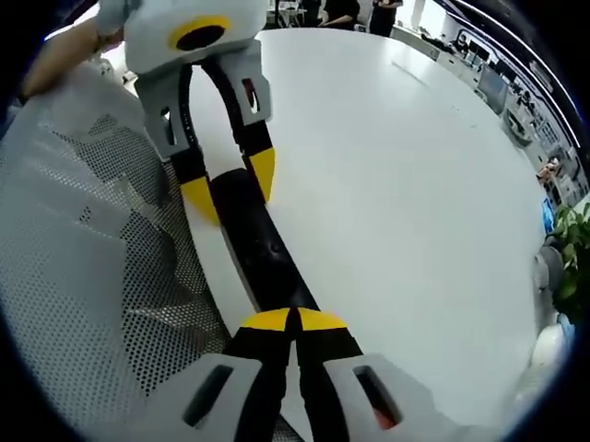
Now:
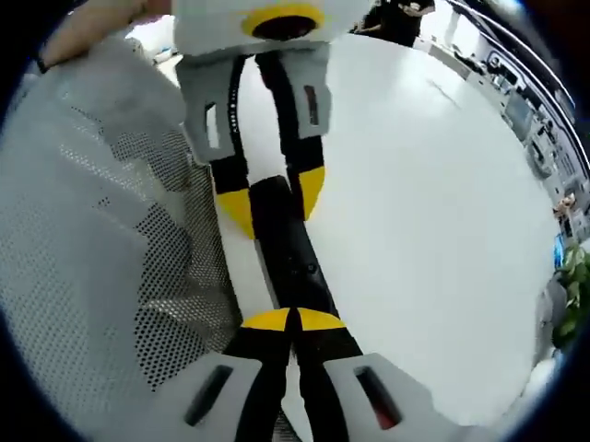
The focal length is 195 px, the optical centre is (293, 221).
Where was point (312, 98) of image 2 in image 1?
[251, 88]
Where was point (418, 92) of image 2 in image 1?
[381, 75]
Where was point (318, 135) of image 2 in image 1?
[262, 120]
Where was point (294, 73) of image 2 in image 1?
[231, 70]
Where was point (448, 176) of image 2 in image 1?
[414, 148]
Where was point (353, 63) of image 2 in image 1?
[313, 56]
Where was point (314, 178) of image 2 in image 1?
[265, 160]
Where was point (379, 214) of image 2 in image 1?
[340, 190]
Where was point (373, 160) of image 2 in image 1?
[332, 141]
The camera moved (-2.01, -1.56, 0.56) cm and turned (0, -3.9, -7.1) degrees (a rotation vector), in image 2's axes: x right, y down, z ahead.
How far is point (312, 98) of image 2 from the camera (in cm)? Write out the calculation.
Same point in image 1: (251, 88)
Lens distortion: too large to triangulate
Estimated depth ≈ 9.8 cm
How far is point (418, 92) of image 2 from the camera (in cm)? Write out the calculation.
Same point in image 1: (381, 75)
Lens distortion: too large to triangulate
Estimated depth ≈ 28.9 cm
